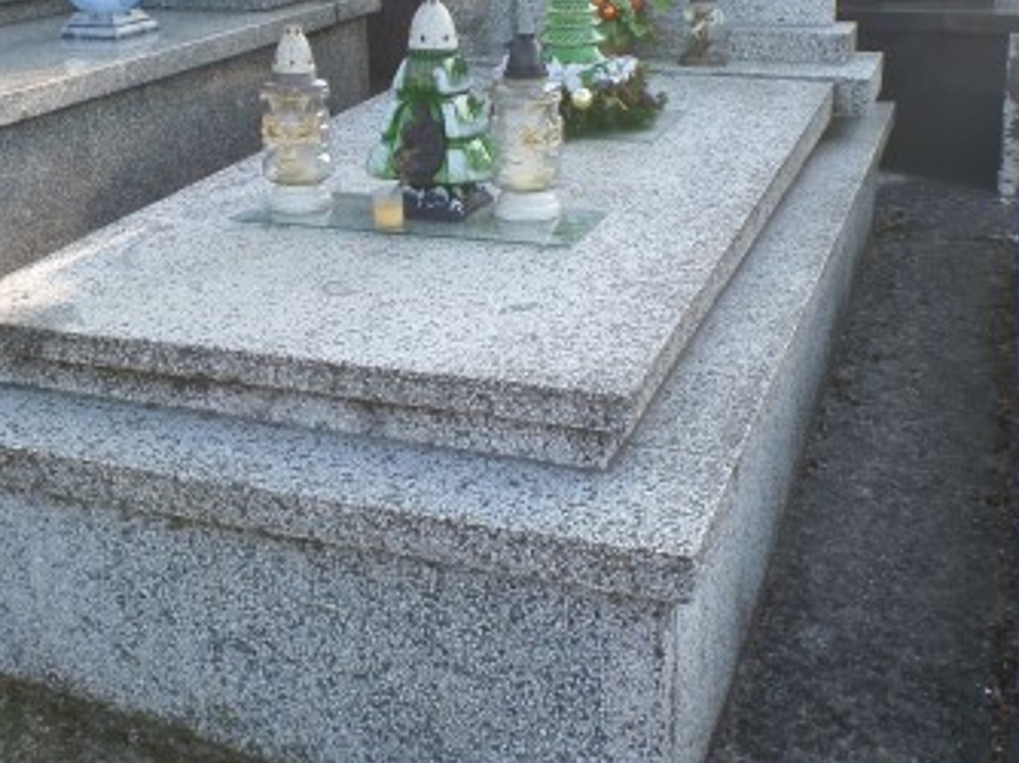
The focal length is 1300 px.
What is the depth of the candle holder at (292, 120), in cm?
207.3
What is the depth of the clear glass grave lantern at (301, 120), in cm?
207.3
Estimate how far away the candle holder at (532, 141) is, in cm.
198.2
